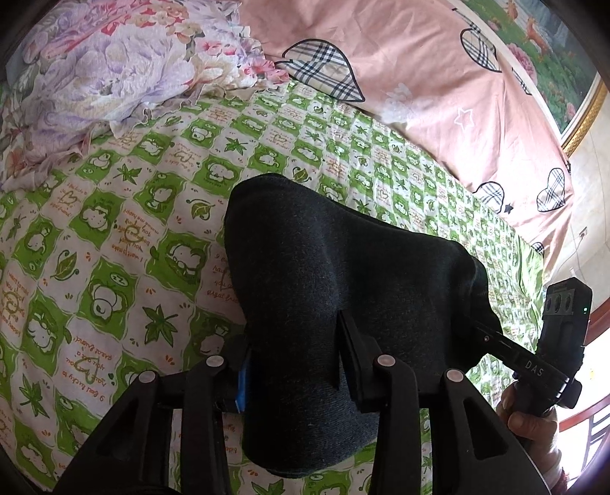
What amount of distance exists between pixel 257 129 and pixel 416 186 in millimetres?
285

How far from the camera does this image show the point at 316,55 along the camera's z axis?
1.030 feet

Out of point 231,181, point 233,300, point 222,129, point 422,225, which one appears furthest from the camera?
point 422,225

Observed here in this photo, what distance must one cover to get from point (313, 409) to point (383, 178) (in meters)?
0.328

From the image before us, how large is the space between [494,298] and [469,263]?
12.33 inches

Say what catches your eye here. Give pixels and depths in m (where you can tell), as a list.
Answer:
- green-and-white checked bed sheet (114, 267): 0.122 m
- floral pillow (107, 76)

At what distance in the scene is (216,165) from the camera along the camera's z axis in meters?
0.203

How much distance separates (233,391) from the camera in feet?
0.215

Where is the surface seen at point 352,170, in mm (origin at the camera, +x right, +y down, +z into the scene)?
(72, -116, 300)

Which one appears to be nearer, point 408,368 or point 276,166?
point 408,368

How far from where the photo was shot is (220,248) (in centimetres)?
16.8

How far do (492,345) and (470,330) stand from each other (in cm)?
2.7

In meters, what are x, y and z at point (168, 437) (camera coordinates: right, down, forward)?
(-0.043, 0.059, 0.050)

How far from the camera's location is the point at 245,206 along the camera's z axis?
5.07 inches

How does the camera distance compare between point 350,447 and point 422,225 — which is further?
point 422,225

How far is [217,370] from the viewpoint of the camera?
0.231ft

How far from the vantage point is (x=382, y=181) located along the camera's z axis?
32.3 cm

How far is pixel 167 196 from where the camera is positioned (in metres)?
0.166
